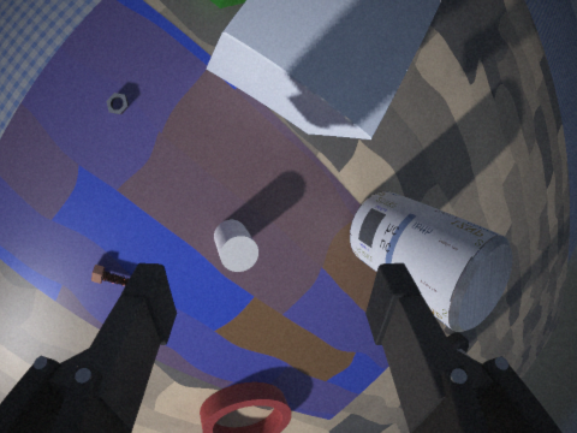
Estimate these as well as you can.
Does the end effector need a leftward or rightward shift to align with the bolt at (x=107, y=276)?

Confirmed: left.

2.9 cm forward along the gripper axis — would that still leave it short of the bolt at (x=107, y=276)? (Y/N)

Y

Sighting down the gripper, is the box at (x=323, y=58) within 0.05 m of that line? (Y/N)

N

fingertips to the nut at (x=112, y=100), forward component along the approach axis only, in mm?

94 mm along the approach axis.

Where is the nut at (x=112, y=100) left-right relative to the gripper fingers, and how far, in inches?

Something like 4.0 in left.

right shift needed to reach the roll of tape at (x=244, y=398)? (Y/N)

N

